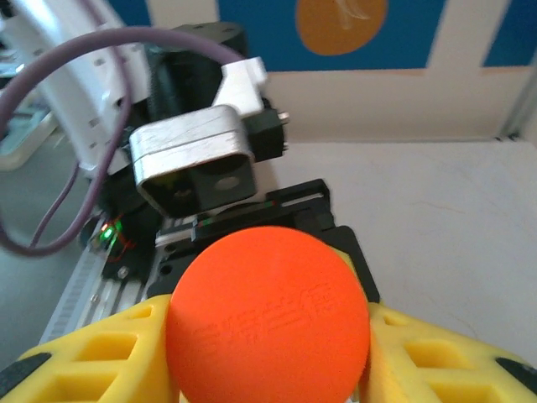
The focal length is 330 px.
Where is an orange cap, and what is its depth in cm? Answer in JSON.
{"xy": [267, 327], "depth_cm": 7.3}
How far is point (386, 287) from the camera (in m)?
0.466
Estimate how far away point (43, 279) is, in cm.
49.1
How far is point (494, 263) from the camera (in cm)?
48.8
